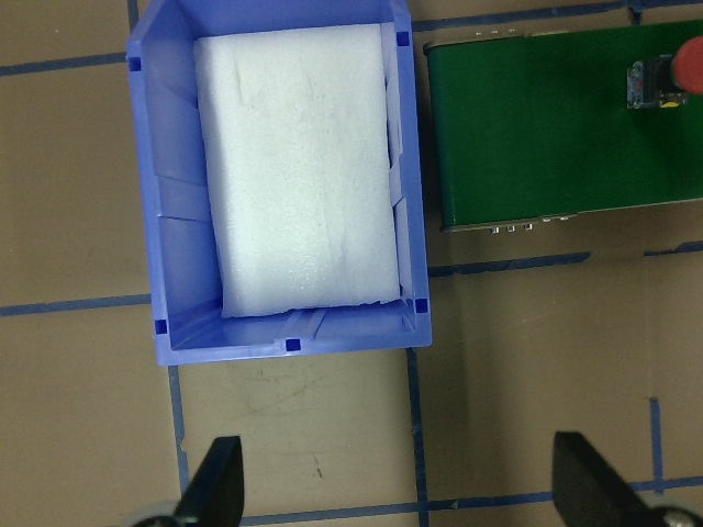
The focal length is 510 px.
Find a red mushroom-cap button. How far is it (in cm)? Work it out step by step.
Location: (687, 81)
Edges: (688, 41), (688, 91)
Size in the image = 91 - 41 = 50 px
Real size ≈ 3.6 cm
Distance from the camera = focal length · real size / size in the image = 510 · 3.6 / 50 = 36.7 cm
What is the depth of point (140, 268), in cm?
52.8
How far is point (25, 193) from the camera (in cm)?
52.3
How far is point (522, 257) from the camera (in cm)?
51.0
